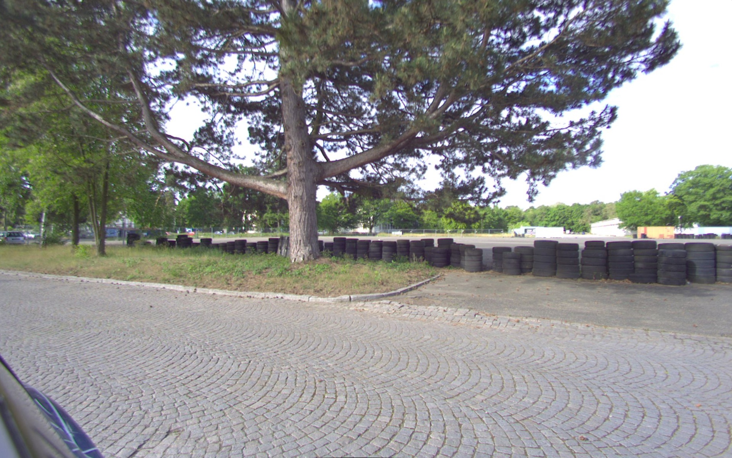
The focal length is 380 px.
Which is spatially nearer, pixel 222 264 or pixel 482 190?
pixel 222 264

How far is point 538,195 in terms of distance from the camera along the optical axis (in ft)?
30.9

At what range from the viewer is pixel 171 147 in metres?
13.2

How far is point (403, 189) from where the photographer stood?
12275 mm

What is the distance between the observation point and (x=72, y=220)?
24.3m

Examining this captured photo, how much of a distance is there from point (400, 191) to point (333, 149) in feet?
29.0

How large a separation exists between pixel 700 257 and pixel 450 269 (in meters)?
7.08

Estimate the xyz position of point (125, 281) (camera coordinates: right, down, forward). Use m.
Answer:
(-7.01, 1.55, 11.33)

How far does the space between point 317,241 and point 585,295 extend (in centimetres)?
740

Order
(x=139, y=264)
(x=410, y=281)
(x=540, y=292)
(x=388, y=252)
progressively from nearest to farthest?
1. (x=540, y=292)
2. (x=410, y=281)
3. (x=139, y=264)
4. (x=388, y=252)

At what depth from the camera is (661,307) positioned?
6.99 meters

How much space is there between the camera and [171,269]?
12295mm

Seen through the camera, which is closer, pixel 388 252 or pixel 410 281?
pixel 410 281

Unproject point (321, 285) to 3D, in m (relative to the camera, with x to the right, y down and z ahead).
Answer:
(-0.90, 1.30, 8.78)

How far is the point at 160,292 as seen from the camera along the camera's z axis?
963cm

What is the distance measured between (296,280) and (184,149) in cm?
876

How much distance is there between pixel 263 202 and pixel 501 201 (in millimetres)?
11062

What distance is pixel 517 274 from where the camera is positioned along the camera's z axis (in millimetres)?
12331

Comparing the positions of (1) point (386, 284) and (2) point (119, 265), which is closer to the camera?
(1) point (386, 284)

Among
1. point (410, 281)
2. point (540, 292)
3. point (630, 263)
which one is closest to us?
point (540, 292)

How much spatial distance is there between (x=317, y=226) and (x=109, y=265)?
313 inches

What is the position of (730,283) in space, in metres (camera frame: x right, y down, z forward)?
(9.71, 1.42, 9.97)

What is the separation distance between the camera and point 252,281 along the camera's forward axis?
9848 mm
